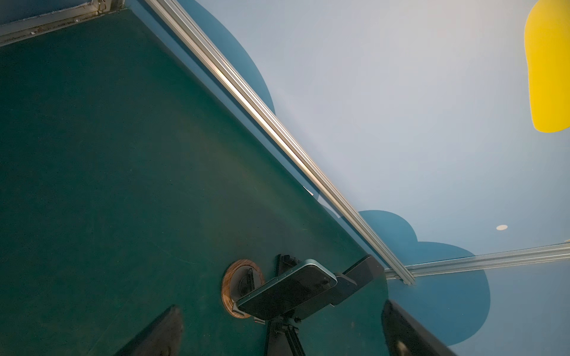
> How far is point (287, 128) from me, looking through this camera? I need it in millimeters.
around 506 mm
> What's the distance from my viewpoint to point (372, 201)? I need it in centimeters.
around 63 cm
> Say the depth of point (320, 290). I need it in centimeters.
around 29 cm
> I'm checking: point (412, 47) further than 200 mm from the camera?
yep
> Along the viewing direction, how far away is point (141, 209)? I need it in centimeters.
around 29 cm
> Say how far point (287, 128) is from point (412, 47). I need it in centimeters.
around 28 cm
